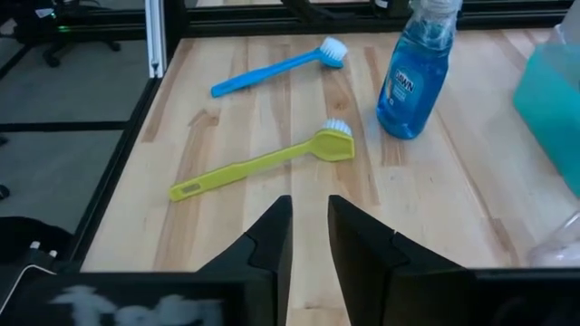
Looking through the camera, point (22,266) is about 20.8 centimetres away.
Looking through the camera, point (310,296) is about 23.8 centimetres away.
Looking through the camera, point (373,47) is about 46.7 centimetres away.
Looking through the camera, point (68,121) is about 162.5 centimetres away.
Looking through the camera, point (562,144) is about 30.1 centimetres away.
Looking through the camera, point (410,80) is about 29.1 centimetres away.
